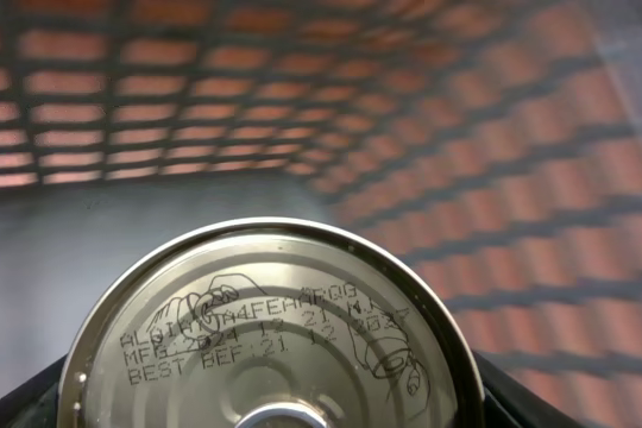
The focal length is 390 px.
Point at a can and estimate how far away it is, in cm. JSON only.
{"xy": [268, 326], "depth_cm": 7.2}
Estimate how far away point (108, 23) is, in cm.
14.6
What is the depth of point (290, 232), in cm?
7.3
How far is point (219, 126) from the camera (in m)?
0.237
